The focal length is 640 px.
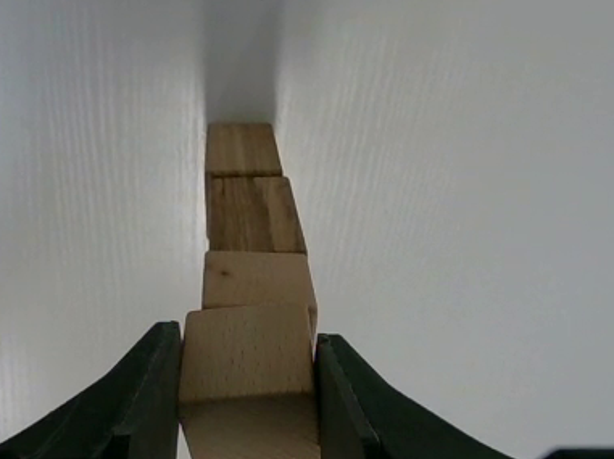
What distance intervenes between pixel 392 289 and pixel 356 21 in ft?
0.459

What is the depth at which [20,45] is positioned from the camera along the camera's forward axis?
26.1 centimetres

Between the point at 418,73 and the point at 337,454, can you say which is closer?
the point at 337,454

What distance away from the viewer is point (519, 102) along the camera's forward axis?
30.3cm

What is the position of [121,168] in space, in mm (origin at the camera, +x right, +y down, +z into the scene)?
(-87, -29, 292)

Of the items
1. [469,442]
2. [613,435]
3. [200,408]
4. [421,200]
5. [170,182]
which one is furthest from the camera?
[613,435]

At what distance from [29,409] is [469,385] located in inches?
10.17

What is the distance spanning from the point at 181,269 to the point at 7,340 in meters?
0.105

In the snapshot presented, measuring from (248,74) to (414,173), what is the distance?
0.306ft

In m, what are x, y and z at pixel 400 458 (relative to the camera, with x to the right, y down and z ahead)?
(0.011, 0.026, 0.072)

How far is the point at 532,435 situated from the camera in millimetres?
408

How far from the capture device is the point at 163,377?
0.366 feet

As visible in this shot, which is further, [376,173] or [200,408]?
[376,173]

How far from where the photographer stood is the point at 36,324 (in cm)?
32.5

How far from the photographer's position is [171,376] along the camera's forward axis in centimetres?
12.1

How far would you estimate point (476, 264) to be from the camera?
0.342 meters

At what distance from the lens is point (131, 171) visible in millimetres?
293

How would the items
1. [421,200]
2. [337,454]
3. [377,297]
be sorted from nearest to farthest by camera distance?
1. [337,454]
2. [421,200]
3. [377,297]

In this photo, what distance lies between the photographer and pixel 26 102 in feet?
0.892

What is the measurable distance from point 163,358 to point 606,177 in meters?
0.280

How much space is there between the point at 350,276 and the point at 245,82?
0.380 ft

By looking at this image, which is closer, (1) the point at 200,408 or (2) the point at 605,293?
(1) the point at 200,408

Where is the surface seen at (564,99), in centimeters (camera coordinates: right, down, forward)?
(11.9, -6.0, 30.5)
